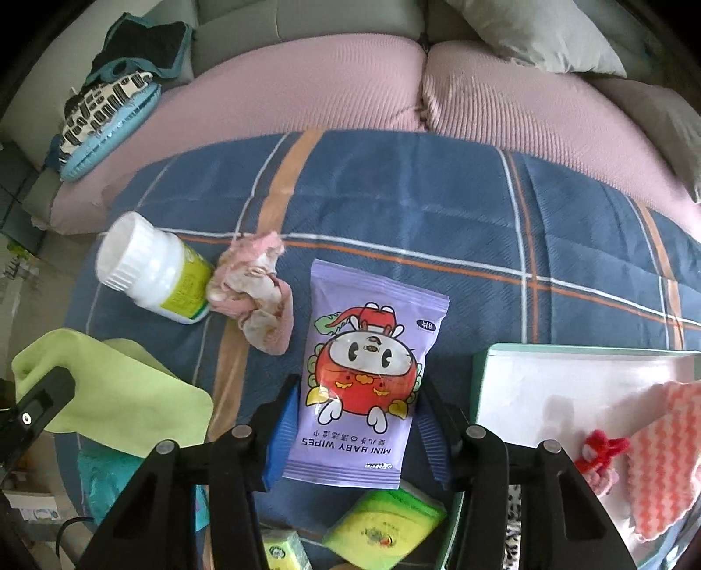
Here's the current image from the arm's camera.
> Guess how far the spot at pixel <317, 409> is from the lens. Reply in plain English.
The spot at pixel <317, 409> sits about 3.9 inches away.
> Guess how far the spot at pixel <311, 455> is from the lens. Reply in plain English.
The spot at pixel <311, 455> sits about 3.7 inches away.
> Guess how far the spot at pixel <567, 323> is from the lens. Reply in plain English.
The spot at pixel <567, 323> sits about 5.7 inches away.
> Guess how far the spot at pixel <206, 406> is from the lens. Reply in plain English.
The spot at pixel <206, 406> sits about 6.0 inches away.
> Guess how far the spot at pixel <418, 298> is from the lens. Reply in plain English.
The spot at pixel <418, 298> sits about 4.4 inches away.
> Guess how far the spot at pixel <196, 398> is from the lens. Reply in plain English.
The spot at pixel <196, 398> sits about 5.7 inches away.
